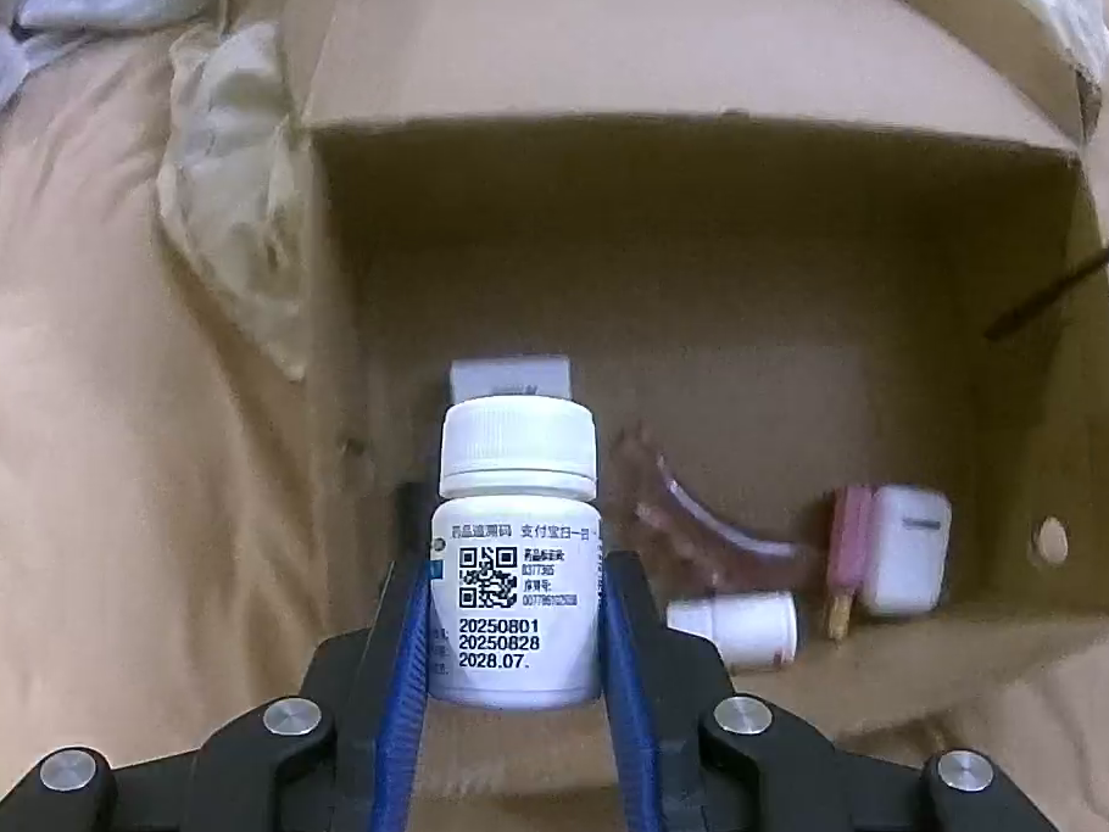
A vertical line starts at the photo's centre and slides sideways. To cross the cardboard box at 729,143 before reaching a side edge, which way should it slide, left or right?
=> Right.
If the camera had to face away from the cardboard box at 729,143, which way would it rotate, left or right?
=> Left.
